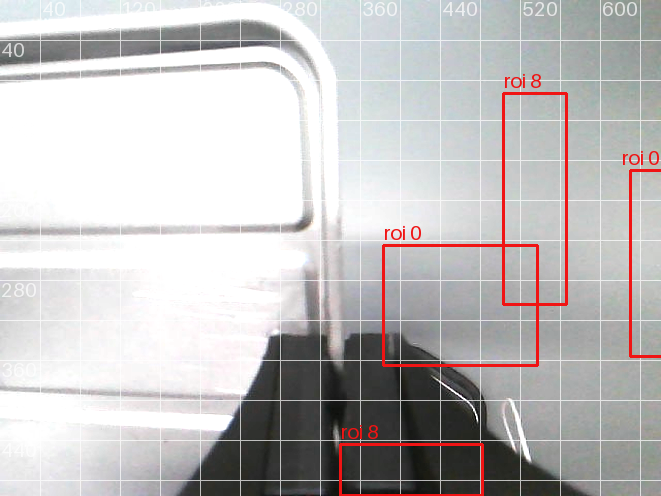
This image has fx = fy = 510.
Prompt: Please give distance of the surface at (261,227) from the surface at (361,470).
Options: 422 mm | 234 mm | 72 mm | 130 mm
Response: 72 mm

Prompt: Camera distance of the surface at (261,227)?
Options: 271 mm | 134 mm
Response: 134 mm

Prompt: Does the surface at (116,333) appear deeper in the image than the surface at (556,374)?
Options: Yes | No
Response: No

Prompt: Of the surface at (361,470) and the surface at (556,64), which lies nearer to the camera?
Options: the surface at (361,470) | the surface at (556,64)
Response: the surface at (361,470)

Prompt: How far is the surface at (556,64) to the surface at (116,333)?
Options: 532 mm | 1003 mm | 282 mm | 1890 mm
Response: 1003 mm

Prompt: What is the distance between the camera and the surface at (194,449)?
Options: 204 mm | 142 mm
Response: 142 mm

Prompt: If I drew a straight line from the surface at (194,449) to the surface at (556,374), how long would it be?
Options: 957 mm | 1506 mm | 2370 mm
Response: 957 mm

